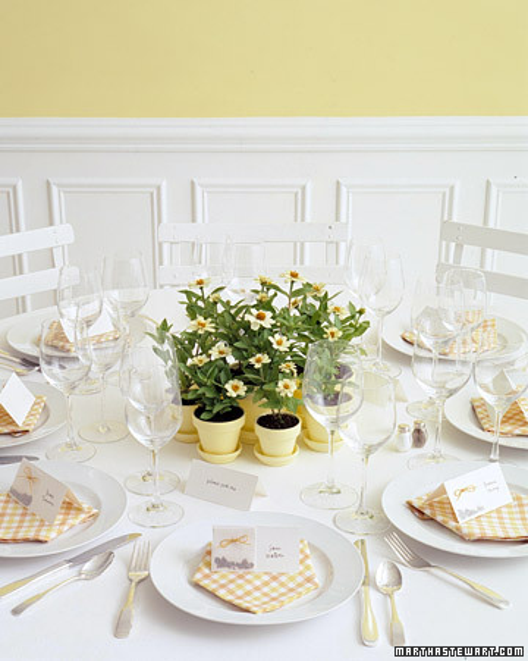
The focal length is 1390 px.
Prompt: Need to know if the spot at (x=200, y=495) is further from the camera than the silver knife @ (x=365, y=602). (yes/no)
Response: yes

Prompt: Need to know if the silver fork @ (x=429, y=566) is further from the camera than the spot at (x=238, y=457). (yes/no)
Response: no

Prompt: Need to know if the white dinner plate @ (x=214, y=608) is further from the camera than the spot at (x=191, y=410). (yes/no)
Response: no

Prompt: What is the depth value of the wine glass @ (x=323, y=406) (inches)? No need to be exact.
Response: ~72 in

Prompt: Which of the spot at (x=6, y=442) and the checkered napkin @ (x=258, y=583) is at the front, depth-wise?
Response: the checkered napkin @ (x=258, y=583)

